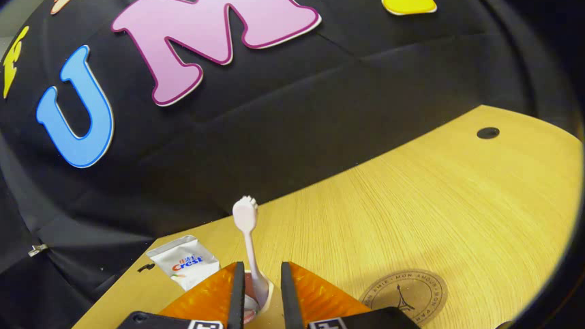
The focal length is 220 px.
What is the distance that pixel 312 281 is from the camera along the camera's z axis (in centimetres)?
11.0

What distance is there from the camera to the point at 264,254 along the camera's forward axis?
33.0cm

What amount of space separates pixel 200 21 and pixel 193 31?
1.03 inches

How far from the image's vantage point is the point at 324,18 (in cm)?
32.1

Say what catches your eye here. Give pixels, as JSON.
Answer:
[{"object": "thin pale-pink plastic toothbrush", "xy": [250, 250]}]

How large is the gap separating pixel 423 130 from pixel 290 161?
32.8cm

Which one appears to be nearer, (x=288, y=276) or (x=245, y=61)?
(x=288, y=276)

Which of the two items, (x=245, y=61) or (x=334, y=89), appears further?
(x=334, y=89)

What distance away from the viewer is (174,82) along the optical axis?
1.145ft

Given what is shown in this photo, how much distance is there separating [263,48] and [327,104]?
0.17 m

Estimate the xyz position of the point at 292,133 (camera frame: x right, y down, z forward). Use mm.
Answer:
(0, -69, 431)

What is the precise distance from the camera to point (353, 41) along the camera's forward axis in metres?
0.35

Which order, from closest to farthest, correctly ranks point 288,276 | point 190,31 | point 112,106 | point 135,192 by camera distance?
point 288,276, point 190,31, point 112,106, point 135,192

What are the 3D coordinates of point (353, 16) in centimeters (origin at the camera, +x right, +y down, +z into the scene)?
(13.5, -31.8, 31.9)

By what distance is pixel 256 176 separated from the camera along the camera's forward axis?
1.558 feet

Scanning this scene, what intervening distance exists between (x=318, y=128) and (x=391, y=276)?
1.072 feet

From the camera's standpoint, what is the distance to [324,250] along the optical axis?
0.28m

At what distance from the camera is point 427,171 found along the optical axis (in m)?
0.32
